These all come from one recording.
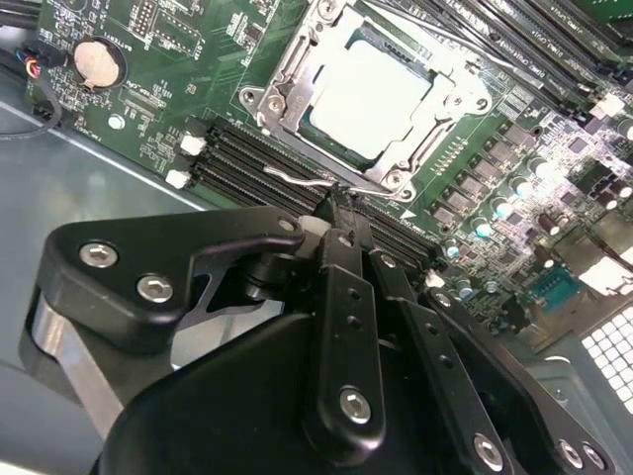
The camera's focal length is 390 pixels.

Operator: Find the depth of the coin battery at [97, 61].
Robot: Looks like 17.6 centimetres.
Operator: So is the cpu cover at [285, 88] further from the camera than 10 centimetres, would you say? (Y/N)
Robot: Y
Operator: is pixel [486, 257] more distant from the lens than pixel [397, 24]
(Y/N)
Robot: Y
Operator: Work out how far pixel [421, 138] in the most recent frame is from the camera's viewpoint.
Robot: That's 18.7 centimetres.
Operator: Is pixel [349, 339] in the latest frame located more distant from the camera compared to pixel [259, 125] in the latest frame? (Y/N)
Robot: N
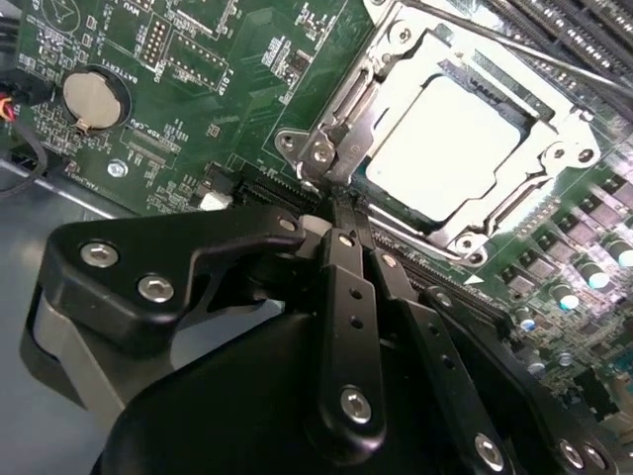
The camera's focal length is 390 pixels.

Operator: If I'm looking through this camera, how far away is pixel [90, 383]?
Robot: It's about 6.6 centimetres away.
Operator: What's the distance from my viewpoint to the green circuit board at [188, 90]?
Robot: The depth is 13.9 centimetres.
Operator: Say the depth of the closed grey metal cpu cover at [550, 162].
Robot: 13.9 centimetres.
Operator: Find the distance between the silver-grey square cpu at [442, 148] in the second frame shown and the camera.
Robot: It's roughly 13.6 centimetres from the lens.
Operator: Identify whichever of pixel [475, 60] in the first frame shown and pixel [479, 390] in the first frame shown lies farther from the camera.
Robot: Pixel [475, 60] in the first frame shown is the more distant one.
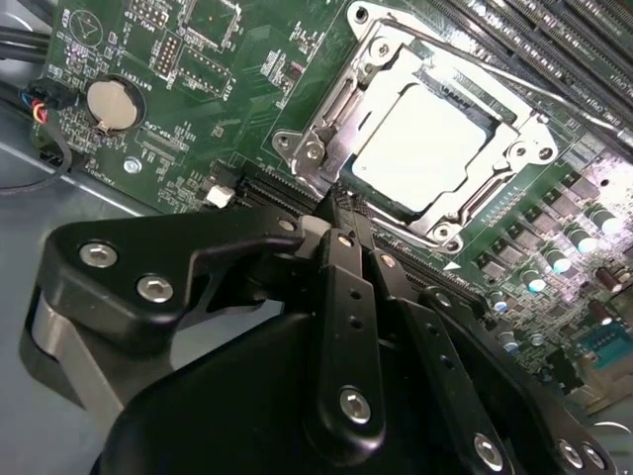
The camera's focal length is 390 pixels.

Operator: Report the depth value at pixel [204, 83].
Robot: Roughly 15.5 centimetres.
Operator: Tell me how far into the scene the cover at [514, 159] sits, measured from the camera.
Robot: Roughly 15.8 centimetres.
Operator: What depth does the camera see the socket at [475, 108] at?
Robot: Around 15.1 centimetres.
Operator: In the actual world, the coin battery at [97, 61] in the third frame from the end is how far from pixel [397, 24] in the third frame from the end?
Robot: ~13.4 centimetres
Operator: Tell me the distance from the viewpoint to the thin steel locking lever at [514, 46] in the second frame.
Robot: Somewhere near 12.3 centimetres.
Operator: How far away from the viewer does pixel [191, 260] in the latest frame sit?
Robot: Estimated at 8.1 centimetres.
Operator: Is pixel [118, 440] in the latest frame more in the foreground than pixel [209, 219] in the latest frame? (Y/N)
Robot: Y
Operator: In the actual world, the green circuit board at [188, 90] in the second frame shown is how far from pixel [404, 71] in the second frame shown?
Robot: About 7.5 centimetres.
